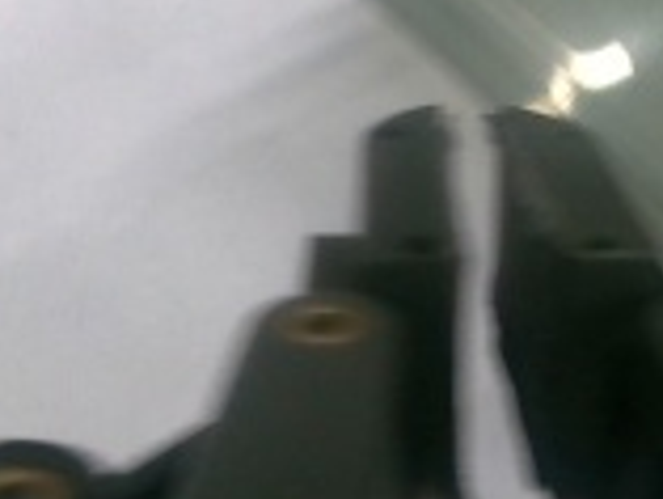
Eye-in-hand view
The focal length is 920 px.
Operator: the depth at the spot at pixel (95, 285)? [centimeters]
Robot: That's 14.6 cm.
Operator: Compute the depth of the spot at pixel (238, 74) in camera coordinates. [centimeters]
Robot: Maybe 16.8 cm.
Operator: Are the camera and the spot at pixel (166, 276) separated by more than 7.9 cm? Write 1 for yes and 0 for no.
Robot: 1
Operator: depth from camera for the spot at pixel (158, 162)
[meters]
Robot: 0.158 m from the camera.
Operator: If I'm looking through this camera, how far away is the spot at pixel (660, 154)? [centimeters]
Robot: It's roughly 14.1 cm from the lens.
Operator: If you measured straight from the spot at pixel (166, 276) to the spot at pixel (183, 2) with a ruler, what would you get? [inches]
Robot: My estimate is 2.2 in.
